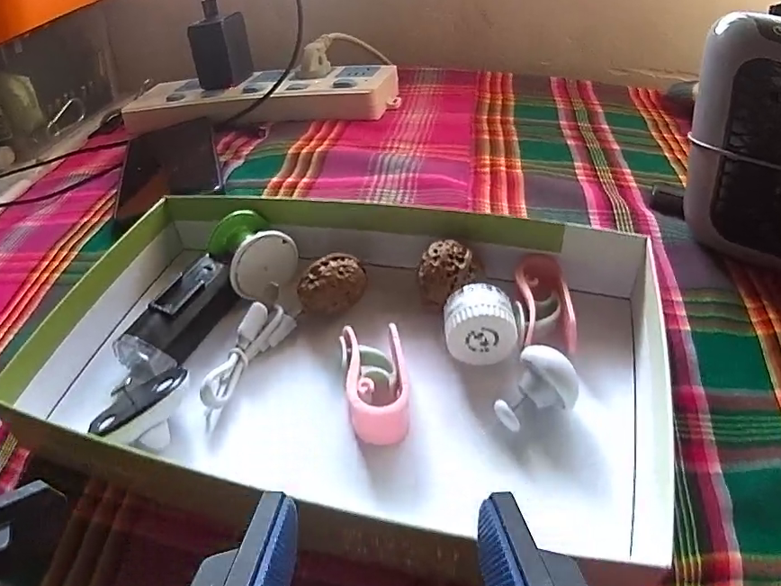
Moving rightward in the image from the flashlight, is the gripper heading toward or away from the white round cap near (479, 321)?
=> Toward
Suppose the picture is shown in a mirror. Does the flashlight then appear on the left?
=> No
